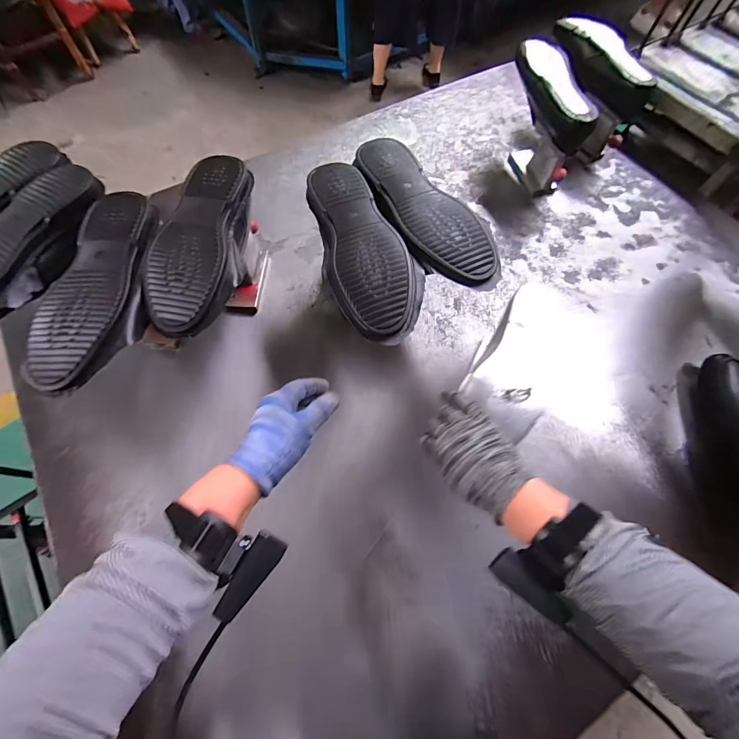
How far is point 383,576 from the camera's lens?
0.51m

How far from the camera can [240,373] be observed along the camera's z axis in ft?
2.07

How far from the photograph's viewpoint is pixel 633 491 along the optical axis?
56.7cm

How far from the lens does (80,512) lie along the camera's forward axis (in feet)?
1.76

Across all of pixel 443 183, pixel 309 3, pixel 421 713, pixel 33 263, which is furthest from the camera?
pixel 309 3

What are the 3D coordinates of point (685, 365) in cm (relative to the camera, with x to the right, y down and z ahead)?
(57.5, -0.7, 63.6)

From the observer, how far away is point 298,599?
1.640ft

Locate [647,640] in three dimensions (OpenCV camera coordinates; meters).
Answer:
(0.209, 0.204, 0.263)

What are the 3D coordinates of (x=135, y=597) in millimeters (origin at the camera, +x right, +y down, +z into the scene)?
(-157, 153, 235)

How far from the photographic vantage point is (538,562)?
327mm

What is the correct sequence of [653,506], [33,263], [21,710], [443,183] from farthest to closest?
[443,183] → [653,506] → [33,263] → [21,710]

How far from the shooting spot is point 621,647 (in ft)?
0.94

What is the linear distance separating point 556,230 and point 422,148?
38.5 centimetres

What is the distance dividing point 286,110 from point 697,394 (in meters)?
2.46

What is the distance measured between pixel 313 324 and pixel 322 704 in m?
0.55

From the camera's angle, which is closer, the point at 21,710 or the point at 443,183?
the point at 21,710

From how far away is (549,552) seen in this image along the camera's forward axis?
317 millimetres

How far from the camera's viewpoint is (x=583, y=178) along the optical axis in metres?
0.84

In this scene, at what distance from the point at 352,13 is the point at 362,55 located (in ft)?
0.62

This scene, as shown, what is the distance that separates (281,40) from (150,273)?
246.1 centimetres

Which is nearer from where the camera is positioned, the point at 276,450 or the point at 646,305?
the point at 276,450

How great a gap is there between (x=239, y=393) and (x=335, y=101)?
227.3 centimetres

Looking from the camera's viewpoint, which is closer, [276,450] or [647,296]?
[276,450]
